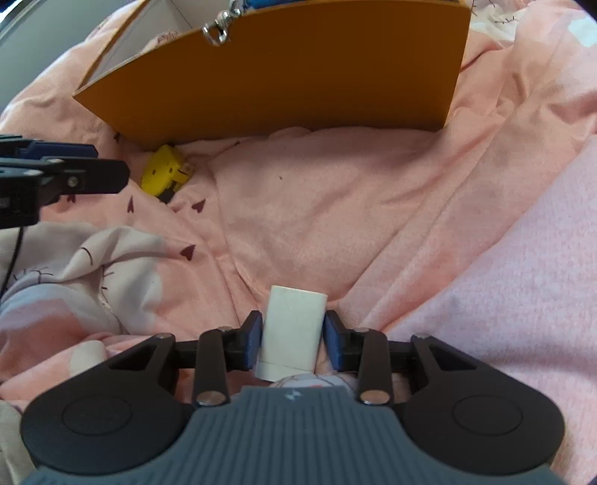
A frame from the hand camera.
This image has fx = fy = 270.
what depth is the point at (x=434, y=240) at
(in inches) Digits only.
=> 5.7
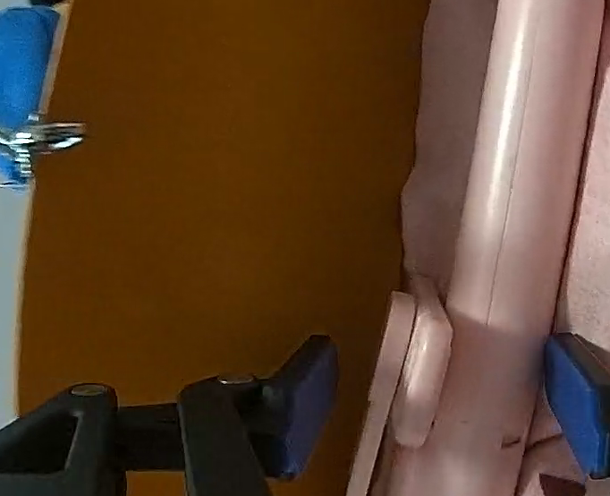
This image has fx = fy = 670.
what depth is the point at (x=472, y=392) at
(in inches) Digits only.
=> 5.1
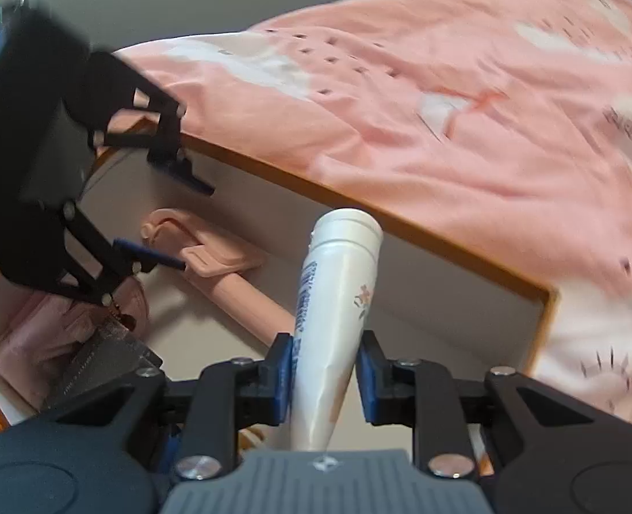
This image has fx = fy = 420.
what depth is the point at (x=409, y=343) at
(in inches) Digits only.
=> 11.6
